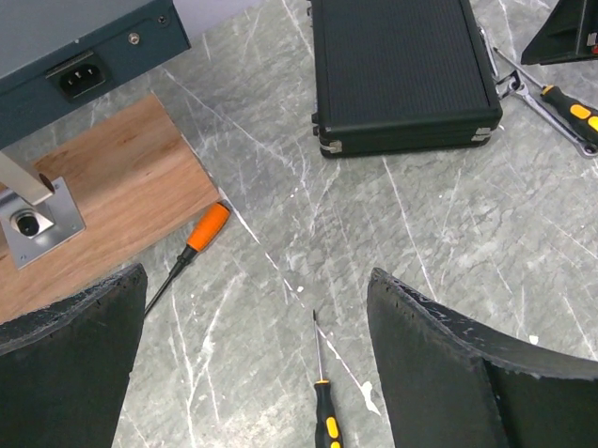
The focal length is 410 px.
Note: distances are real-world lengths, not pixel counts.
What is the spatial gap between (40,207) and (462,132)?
528 millimetres

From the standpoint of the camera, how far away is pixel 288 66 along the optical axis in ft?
2.001

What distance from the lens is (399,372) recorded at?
0.365ft

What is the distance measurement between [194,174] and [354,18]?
299mm

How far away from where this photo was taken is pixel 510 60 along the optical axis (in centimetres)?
56.9

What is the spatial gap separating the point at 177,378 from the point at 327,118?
0.342 m

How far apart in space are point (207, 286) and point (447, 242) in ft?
0.929

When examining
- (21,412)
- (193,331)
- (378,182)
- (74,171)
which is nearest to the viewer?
(21,412)

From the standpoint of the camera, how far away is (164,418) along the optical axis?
0.421 metres

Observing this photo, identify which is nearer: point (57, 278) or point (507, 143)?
point (57, 278)

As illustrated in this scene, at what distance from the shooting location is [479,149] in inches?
20.52

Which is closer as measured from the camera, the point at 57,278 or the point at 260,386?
the point at 260,386

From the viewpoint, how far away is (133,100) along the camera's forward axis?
61.2 centimetres

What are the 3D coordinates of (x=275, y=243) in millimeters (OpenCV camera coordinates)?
(-30, 24, 493)

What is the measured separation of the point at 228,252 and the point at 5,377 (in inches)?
16.91

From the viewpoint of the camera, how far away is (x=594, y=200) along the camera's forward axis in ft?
1.573

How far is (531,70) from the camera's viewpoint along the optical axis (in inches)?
22.18

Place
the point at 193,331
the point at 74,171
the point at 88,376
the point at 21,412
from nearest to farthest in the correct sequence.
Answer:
the point at 21,412 → the point at 88,376 → the point at 193,331 → the point at 74,171

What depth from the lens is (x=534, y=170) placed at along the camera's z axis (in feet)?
1.647

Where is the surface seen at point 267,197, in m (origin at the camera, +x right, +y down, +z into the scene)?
(-0.041, -0.034, 0.521)

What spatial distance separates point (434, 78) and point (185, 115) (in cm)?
34.3

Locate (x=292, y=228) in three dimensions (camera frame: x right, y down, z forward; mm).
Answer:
(-8, 6, 500)
